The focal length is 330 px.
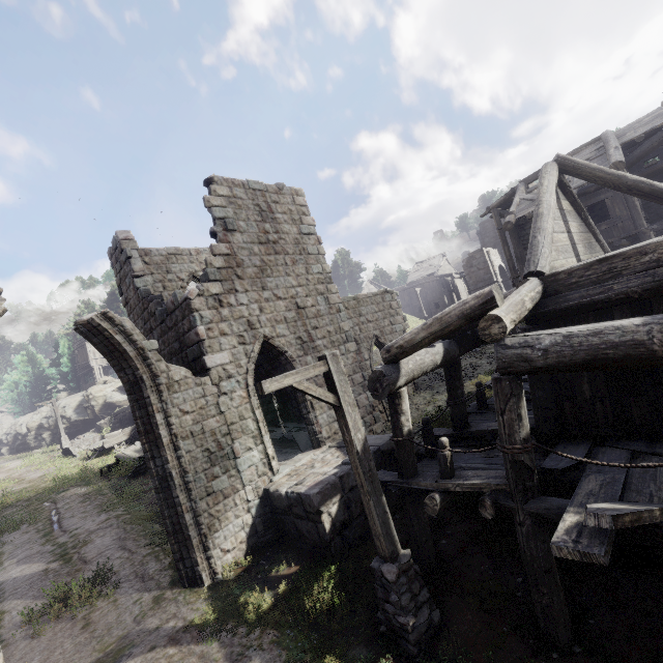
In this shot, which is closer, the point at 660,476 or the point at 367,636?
the point at 660,476

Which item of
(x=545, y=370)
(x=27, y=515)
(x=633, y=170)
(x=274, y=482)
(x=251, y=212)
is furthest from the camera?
(x=633, y=170)

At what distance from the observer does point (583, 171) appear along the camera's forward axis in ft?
30.7

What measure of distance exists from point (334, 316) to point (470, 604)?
9.29 meters

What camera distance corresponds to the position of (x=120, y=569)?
29.9 feet

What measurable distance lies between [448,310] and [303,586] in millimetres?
5846

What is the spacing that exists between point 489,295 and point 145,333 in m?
11.9

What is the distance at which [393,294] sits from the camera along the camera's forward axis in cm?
1808

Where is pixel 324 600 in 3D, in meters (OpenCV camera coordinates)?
(-0.13, 5.17, 6.38)

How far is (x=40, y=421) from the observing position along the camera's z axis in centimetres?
3694

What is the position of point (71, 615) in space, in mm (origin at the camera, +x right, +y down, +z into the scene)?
(-6058, 6638, 7738)

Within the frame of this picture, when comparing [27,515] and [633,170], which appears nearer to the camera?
[27,515]

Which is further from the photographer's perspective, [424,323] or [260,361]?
[260,361]

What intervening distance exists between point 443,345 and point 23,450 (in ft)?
171

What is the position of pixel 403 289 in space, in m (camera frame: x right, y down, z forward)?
(10.59, -6.17, 48.75)

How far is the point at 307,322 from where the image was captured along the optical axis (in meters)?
12.0

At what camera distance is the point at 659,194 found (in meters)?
8.94

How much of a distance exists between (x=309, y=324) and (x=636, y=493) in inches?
370

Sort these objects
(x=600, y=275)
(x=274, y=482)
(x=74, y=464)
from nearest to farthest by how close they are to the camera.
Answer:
(x=600, y=275), (x=274, y=482), (x=74, y=464)

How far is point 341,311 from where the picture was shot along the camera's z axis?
1331 centimetres

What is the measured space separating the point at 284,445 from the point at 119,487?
976 centimetres

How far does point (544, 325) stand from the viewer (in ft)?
20.7

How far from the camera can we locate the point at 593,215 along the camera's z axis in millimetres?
19516
